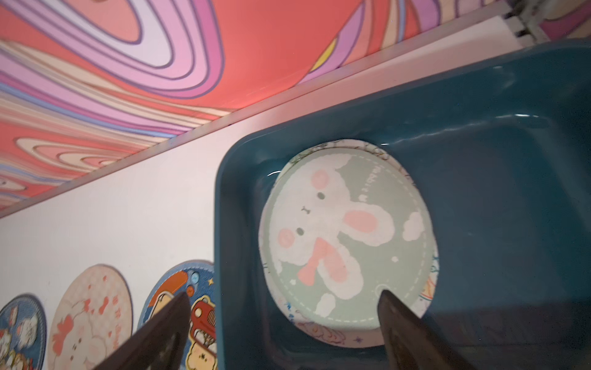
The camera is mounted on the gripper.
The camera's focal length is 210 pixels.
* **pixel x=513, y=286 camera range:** 18 centimeters
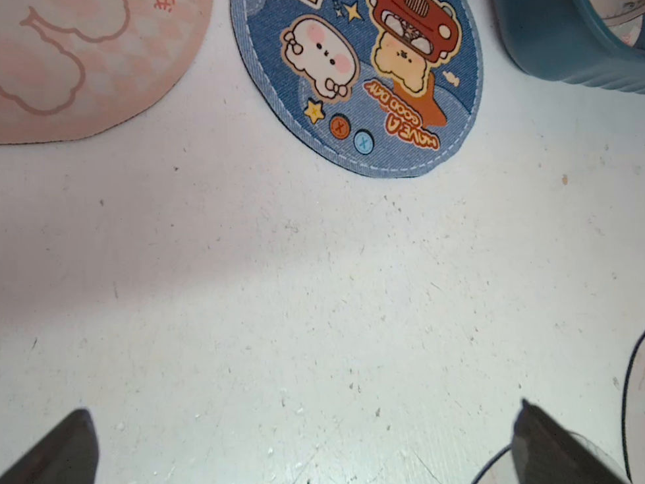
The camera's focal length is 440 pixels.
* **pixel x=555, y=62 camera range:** 30 centimeters
